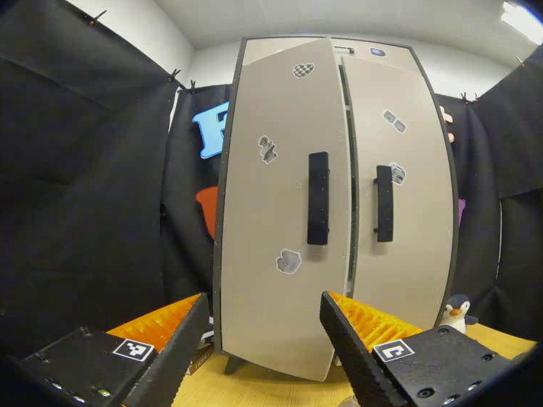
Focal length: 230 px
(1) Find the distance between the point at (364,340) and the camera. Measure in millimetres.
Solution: 85
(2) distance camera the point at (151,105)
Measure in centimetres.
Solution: 91.6
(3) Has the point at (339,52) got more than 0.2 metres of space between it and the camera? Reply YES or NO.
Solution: YES
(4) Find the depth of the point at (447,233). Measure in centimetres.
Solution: 36.8
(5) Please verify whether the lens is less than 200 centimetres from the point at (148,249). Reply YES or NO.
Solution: YES
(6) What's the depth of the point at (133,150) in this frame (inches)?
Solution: 32.7
